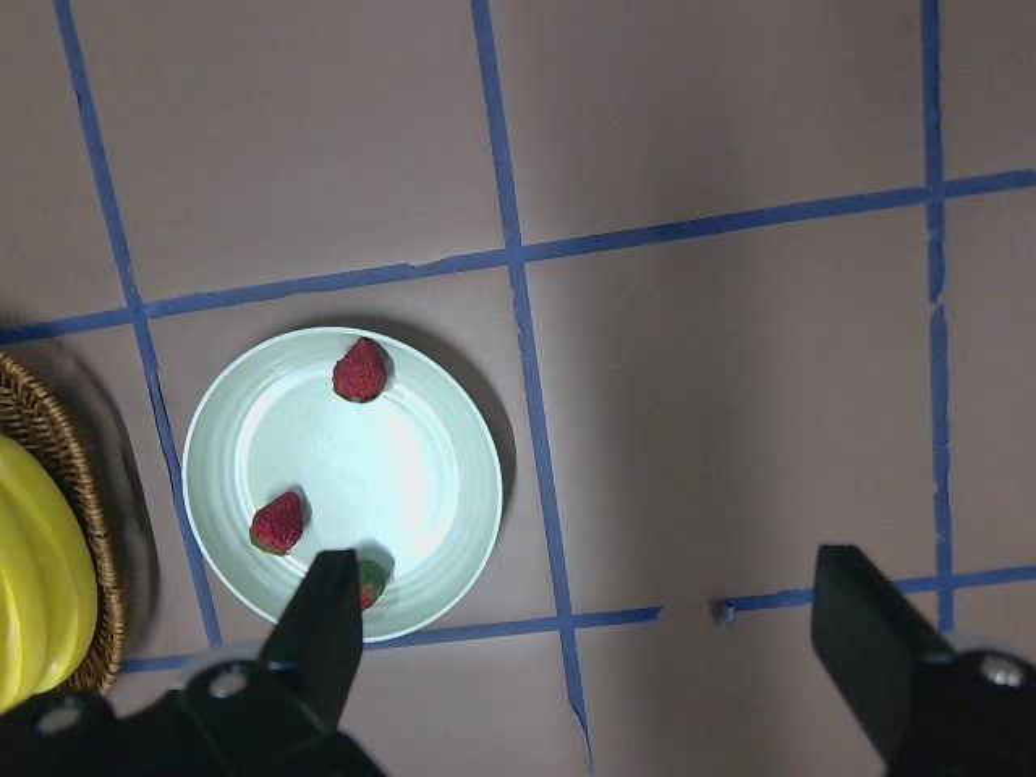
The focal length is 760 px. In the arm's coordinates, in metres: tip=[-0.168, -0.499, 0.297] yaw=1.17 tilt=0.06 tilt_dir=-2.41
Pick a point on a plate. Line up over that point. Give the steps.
Plate: pixel (394, 473)
Spot straight below the gripper: (586, 358)
Gap right in the image ≈ -0.120 m
Gap up in the image ≈ -0.070 m
Image right, in the arm's axes = (cos(yaw), sin(yaw)) = (cos(1.17), sin(1.17)) = (0.390, 0.921)
Image up, in the arm's axes = (-sin(yaw), cos(yaw)) = (-0.921, 0.390)
Move = gap right · image right + gap up · image up = -0.120 · (0.390, 0.921) + (-0.070) · (-0.921, 0.390) = (0.018, -0.138) m
New position = tip + move = (-0.168, -0.499) + (0.018, -0.138) = (-0.150, -0.637) m
Distance to move = √(0.018² + (-0.138)²) = 0.139 m
Already lined up (within 0.02 m)? 0.139 ≥ 0.02, so no
